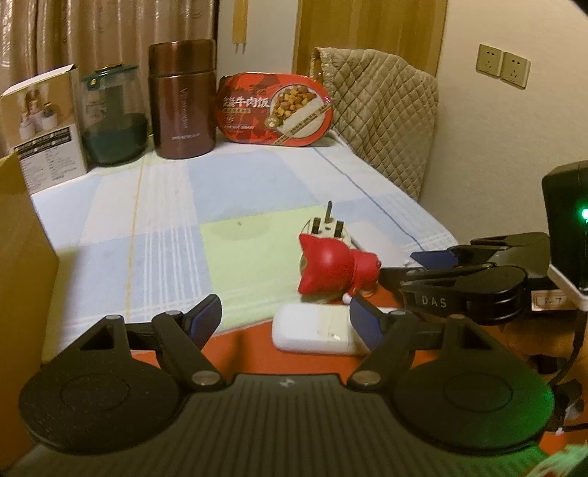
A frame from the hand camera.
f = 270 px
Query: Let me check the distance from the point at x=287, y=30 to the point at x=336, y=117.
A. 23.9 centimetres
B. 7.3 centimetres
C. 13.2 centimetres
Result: A. 23.9 centimetres
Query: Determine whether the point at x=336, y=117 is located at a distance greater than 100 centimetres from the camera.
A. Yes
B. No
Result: B. No
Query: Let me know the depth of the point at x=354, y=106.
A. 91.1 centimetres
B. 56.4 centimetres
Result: B. 56.4 centimetres
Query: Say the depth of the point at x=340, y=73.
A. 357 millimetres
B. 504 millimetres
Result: B. 504 millimetres
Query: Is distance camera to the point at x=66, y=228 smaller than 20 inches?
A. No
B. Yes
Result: B. Yes
